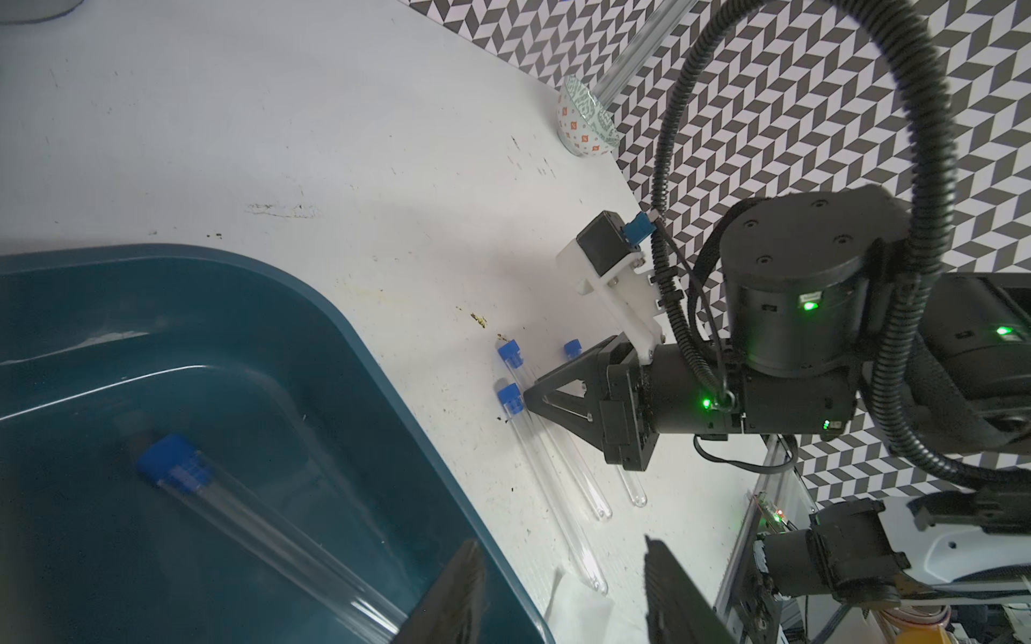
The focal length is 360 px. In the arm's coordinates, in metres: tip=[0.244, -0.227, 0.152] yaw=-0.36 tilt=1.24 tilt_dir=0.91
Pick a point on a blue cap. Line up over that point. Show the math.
Blue cap: at (173, 452)
Where the gripper would land: (364, 588)
Offset right in the picture: about -0.091 m
Offset up in the picture: about 0.037 m
Picture right, in the arm's axes = (cos(yaw), sin(yaw)) = (cos(-0.36), sin(-0.36)) = (0.936, -0.352)
Picture up, in the arm's axes = (-sin(yaw), cos(yaw)) = (0.352, 0.936)
Move = offset right * picture right + offset up * picture up = -0.091 * (0.936, -0.352) + 0.037 * (0.352, 0.936) = (-0.072, 0.067) m
Goal = tip + move = (0.244, -0.227) + (-0.072, 0.067) = (0.172, -0.160) m
Distance to move = sqrt((-0.072)^2 + 0.067^2) = 0.098 m
Lined up to begin with (within 0.02 m)? 0.098 >= 0.02, so no
